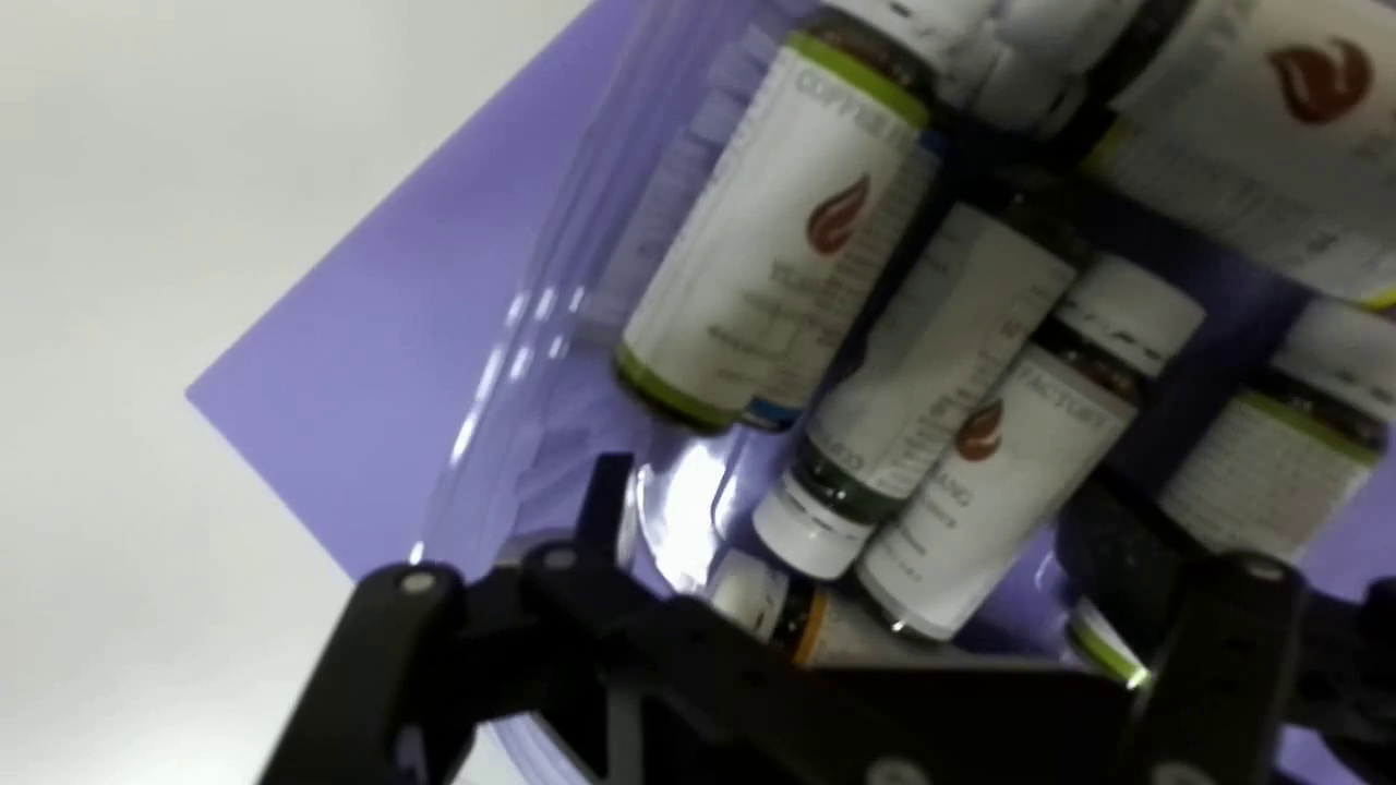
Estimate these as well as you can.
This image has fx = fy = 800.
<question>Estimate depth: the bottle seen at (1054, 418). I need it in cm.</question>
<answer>13.7</answer>
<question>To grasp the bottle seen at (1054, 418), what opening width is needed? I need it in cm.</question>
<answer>2.2</answer>
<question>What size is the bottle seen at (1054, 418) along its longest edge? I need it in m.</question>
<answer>0.075</answer>
